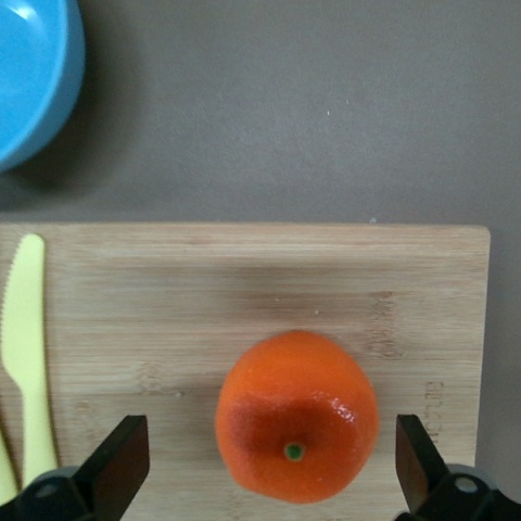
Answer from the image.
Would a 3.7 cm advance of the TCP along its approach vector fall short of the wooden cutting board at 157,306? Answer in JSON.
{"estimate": true}
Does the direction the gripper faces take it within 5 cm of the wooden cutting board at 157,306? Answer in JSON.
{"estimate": false}
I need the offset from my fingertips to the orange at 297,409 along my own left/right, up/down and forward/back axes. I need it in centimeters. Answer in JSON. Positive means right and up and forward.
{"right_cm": 1.0, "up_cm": 0.4, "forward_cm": 0.5}
